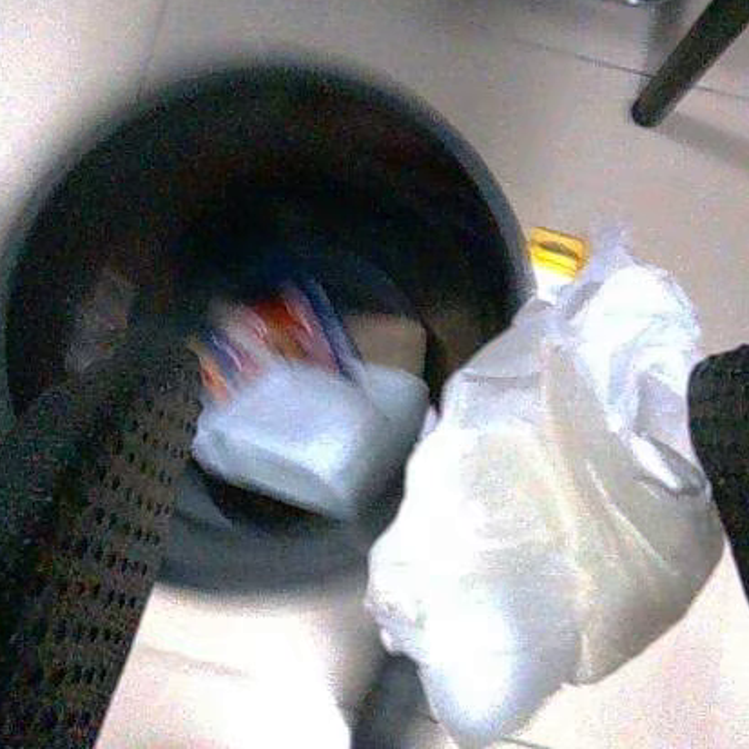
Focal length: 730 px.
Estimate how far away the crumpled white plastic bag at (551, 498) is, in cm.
10.7
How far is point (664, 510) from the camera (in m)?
0.10
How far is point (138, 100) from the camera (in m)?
0.35
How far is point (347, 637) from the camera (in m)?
0.57
